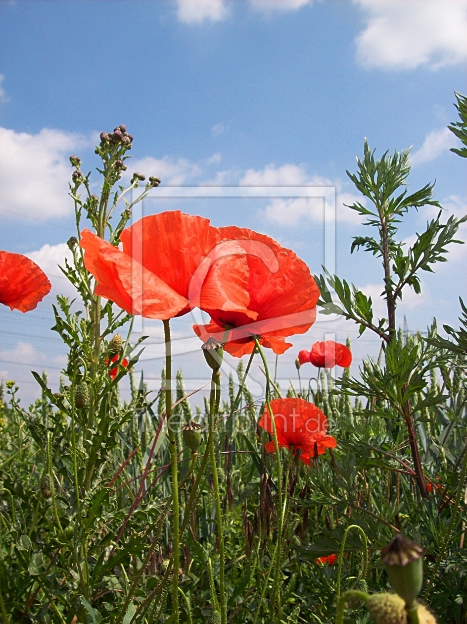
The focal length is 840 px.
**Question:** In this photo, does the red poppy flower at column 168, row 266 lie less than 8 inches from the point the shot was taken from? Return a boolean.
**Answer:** False

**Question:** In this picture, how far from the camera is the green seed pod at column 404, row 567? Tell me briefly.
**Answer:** The green seed pod at column 404, row 567 lies at roughly 9.1 inches from the camera.

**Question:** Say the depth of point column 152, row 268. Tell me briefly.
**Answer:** Point column 152, row 268 has a depth from the camera of 13.7 inches.

